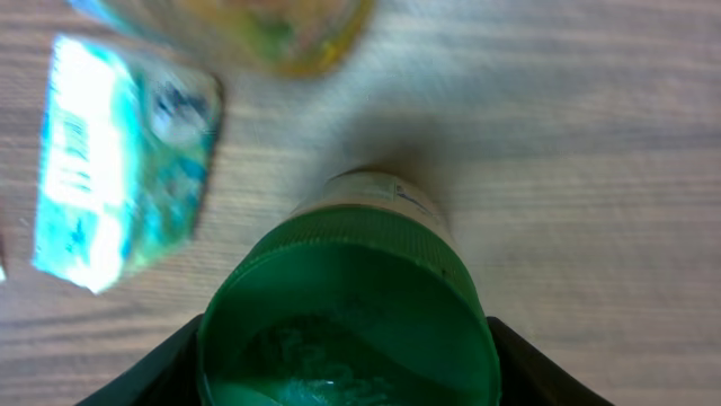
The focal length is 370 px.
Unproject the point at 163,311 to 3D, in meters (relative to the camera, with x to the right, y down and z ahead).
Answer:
(-0.093, 0.053, 0.175)

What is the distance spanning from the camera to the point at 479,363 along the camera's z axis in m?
0.072

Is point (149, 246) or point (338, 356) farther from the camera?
point (149, 246)

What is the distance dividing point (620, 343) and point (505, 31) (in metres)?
0.140

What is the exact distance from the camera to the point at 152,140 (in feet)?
0.372

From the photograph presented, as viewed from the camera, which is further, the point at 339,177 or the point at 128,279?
the point at 128,279

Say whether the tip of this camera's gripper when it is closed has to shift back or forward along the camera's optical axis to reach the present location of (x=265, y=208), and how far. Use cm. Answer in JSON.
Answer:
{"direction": "forward", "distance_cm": 6.4}

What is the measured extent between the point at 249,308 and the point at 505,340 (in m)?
0.055

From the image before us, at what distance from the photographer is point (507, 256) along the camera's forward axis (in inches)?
6.05

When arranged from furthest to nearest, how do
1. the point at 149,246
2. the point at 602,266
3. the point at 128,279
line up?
the point at 128,279
the point at 602,266
the point at 149,246

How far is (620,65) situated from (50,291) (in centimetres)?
27.0

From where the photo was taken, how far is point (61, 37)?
5.91 inches

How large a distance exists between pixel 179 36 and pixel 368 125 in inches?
3.31

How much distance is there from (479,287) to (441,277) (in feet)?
0.320

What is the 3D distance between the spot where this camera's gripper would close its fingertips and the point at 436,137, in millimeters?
85

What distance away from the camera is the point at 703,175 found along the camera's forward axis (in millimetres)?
139

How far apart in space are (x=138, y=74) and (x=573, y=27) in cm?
14.7

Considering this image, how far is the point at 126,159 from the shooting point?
10.9 centimetres

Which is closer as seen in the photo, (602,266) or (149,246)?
(149,246)

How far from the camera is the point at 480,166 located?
0.146 metres

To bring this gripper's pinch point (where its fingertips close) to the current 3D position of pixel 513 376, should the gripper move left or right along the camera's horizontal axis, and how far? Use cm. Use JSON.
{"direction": "right", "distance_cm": 3.1}

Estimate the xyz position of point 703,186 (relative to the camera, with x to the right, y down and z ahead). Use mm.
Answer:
(134, -6, 140)

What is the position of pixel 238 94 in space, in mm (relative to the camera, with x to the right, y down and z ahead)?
(-48, -44, 149)

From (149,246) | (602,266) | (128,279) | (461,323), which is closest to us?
(461,323)

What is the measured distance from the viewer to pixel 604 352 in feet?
0.523

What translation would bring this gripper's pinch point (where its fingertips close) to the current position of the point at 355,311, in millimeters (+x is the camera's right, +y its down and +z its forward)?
(0, -13, -21)

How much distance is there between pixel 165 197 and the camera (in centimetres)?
13.0
